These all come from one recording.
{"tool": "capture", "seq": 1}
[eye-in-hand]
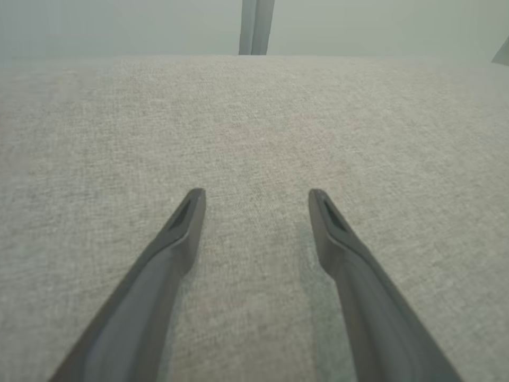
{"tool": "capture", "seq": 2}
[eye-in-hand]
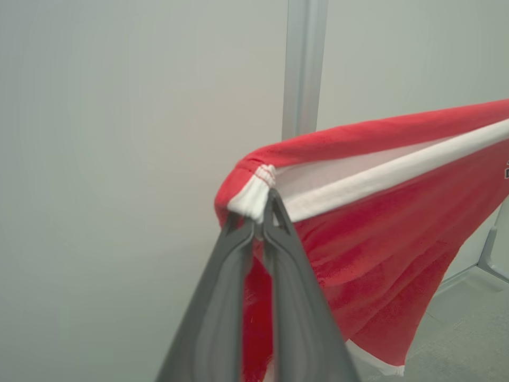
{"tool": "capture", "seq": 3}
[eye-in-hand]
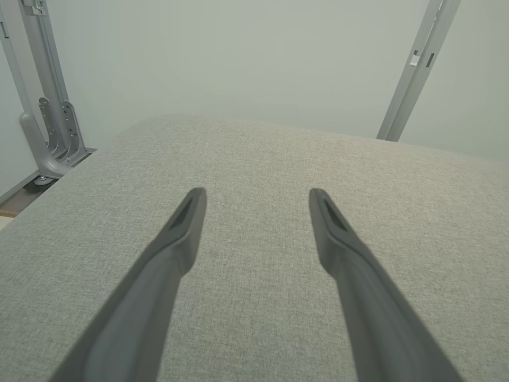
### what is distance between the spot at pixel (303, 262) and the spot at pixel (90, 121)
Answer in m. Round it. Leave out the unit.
0.88

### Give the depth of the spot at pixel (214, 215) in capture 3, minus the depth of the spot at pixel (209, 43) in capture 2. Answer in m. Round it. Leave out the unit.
-0.05

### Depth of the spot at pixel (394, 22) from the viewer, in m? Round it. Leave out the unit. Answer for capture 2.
0.40

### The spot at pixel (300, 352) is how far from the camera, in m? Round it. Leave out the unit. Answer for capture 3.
0.18

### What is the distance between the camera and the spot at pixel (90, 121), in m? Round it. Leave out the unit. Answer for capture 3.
0.82

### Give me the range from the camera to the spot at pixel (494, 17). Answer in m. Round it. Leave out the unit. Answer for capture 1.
0.76

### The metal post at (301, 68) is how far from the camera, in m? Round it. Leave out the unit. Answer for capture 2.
0.37

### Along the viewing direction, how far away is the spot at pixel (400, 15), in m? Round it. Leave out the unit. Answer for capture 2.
0.40

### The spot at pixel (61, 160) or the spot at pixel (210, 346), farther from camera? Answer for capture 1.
spot at pixel (61, 160)

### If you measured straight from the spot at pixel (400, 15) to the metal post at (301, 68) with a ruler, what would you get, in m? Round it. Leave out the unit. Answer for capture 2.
0.20

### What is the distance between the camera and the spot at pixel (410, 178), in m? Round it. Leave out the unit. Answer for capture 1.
0.14

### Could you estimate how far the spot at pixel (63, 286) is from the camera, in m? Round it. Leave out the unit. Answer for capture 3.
0.19

